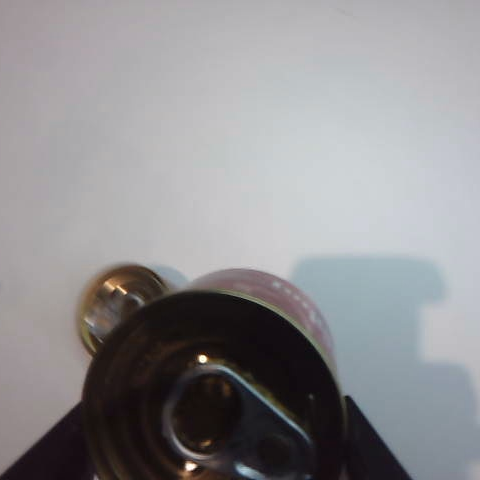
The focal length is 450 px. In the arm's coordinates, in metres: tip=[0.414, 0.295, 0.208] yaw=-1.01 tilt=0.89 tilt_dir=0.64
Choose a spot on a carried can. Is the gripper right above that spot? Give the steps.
Carried can: at (218, 400)
Where the gripper would land: (220, 415)
Offset right in the image ≈ 0.001 m
Offset up in the image ≈ 0.003 m
Image right, in the arm's axes = (cos(yaw), sin(yaw)) = (cos(-1.01), sin(-1.01)) = (0.532, -0.847)
Image up, in the arm's axes = (-sin(yaw), cos(yaw)) = (0.847, 0.532)
Move = offset right · image right + offset up · image up = 0.001 · (0.532, -0.847) + 0.003 · (0.847, 0.532) = (0.003, 0.001) m
Goal = tip + move = (0.414, 0.295) + (0.003, 0.001) = (0.417, 0.296) m
Length of the move = √(0.003² + 0.001²) = 0.003 m
Lined up (within 0.02 m)? 0.003 < 0.02, so yes
